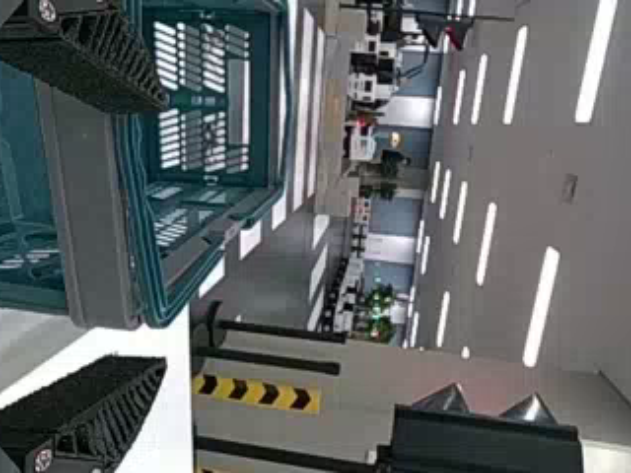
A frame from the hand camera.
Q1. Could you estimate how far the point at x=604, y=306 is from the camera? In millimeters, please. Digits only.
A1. 3000

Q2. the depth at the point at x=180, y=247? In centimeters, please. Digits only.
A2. 30

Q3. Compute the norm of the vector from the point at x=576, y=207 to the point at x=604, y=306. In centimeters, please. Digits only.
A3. 97

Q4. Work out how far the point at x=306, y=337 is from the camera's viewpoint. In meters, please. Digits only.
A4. 2.83

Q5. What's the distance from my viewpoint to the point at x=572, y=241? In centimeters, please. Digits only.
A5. 360

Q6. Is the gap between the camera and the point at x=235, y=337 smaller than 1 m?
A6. Nope.

